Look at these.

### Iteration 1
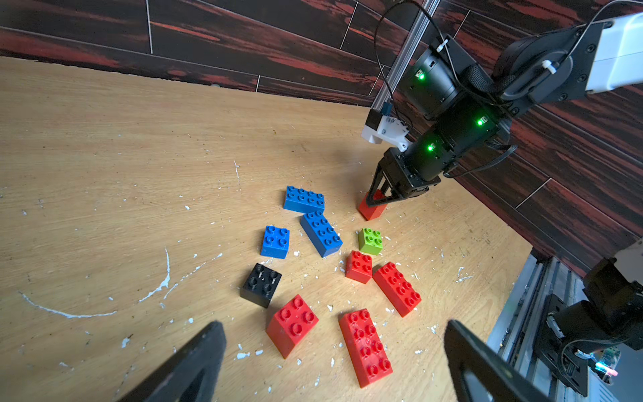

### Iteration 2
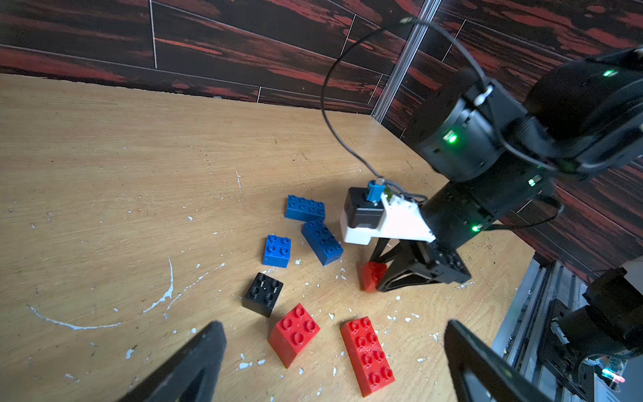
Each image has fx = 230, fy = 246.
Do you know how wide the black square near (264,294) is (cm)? Looks like 3.2cm.
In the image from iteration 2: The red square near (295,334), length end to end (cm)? 4.7cm end to end.
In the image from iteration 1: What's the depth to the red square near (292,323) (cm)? 20.4cm, roughly.
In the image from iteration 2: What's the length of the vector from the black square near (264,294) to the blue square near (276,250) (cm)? Roughly 5.5cm in a straight line.
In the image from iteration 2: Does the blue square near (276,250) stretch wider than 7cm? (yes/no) no
